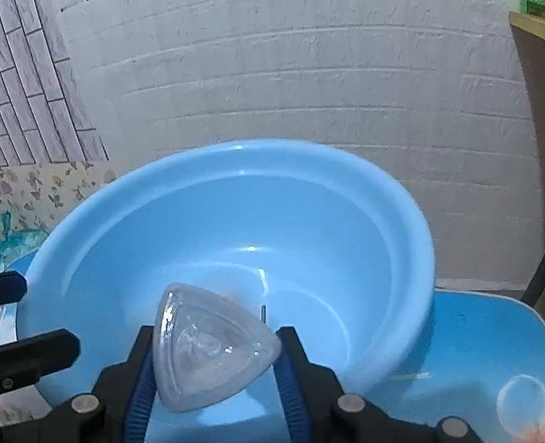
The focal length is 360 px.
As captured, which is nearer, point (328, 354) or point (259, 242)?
point (328, 354)

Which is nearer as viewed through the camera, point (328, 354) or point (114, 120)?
point (328, 354)

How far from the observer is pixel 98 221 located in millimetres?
262

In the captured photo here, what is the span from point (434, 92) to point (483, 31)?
0.505 ft

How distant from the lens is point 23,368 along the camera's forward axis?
0.102 meters

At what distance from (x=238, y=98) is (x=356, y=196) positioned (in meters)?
0.484

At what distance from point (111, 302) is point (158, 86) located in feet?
1.838

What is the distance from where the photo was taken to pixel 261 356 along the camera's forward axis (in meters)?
0.101

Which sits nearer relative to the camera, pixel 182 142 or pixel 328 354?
pixel 328 354

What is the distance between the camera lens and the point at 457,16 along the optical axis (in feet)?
1.567

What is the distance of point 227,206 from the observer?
31.3 cm

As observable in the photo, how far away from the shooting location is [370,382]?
0.125 meters

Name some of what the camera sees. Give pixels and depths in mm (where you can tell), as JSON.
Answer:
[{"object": "blue printed tabletop", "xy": [497, 373], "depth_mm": 206}, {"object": "clear plastic bottle", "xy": [207, 353]}]

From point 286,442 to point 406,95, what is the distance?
62.1 cm

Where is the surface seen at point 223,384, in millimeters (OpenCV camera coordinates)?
(-13, 46, 95)

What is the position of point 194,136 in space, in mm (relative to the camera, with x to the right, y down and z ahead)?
(-164, -183, 744)

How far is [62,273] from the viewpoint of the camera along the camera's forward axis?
0.217 metres

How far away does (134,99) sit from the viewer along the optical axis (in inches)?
27.95
